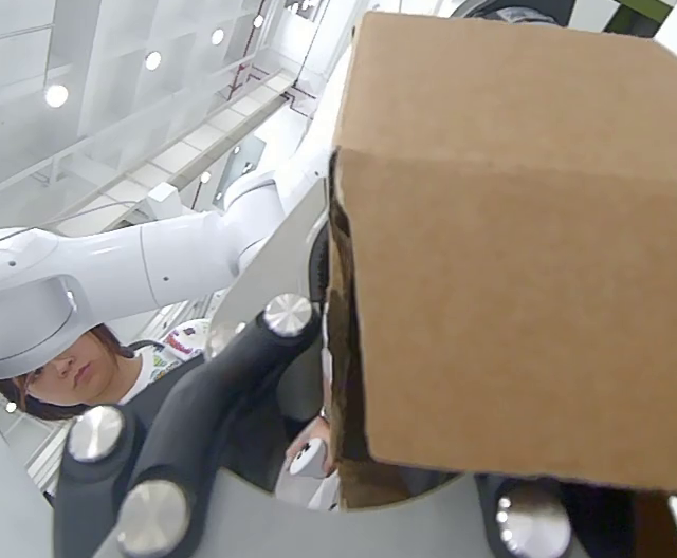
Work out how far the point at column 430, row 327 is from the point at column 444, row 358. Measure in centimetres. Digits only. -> 0.4
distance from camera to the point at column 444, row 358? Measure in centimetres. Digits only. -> 6.4
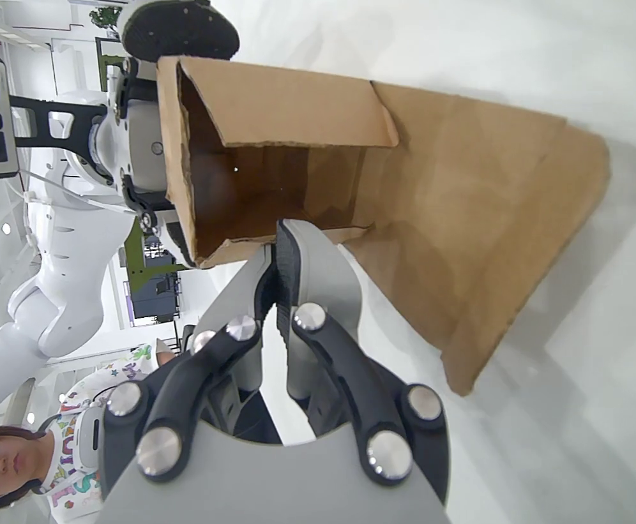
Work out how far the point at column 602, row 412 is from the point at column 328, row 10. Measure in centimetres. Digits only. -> 19.0
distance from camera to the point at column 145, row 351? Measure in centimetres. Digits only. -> 84.2
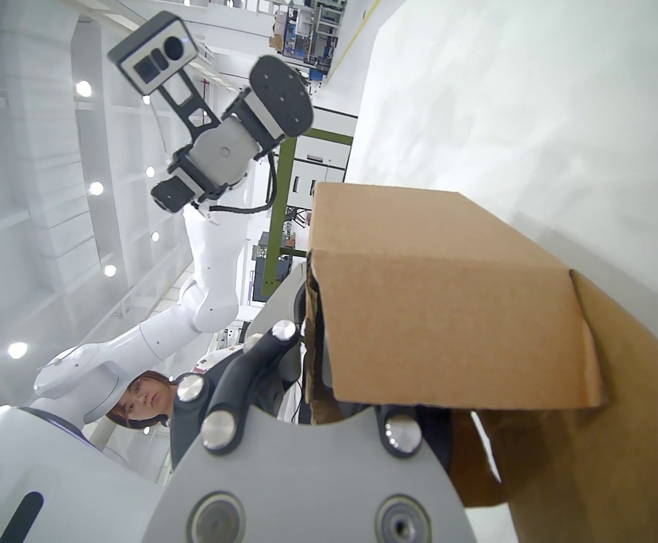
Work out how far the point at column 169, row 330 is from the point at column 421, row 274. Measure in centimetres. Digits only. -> 53.5
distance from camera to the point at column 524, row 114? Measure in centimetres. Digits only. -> 13.6
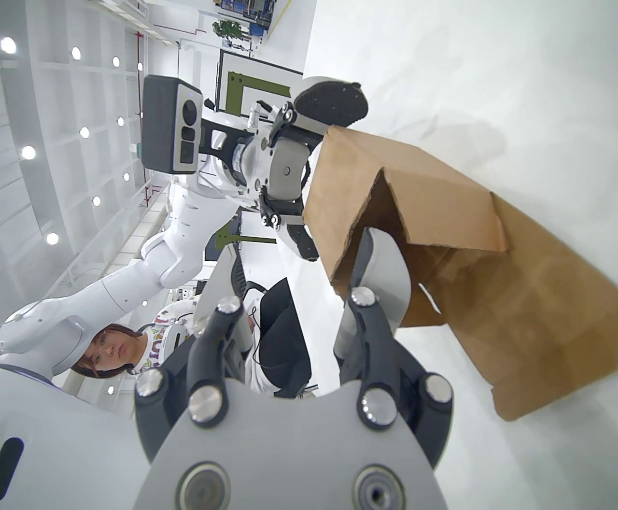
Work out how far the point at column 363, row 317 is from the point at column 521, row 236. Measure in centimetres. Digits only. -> 10.5
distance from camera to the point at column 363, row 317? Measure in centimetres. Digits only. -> 7.7
